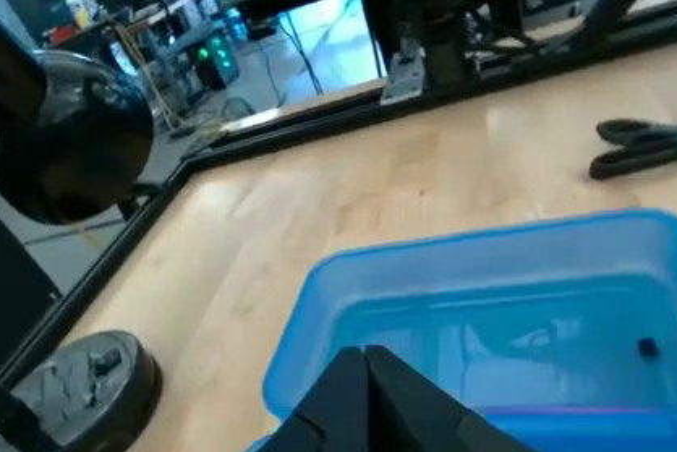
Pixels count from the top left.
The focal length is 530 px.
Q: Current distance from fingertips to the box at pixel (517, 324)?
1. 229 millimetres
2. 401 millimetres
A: 1
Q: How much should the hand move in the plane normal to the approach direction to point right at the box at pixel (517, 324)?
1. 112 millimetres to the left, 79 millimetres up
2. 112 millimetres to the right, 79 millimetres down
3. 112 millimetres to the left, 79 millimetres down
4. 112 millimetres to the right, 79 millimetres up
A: 2
